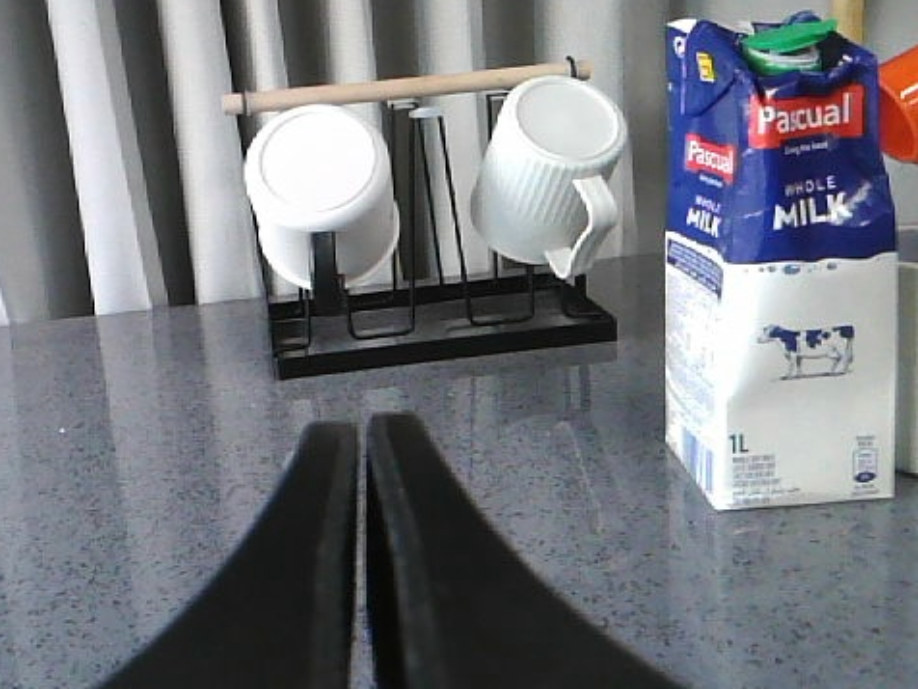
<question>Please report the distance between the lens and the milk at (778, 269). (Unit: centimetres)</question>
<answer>36.8 cm</answer>
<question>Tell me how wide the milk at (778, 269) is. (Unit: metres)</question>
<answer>0.098 m</answer>
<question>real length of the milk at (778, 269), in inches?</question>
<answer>7.1 in</answer>
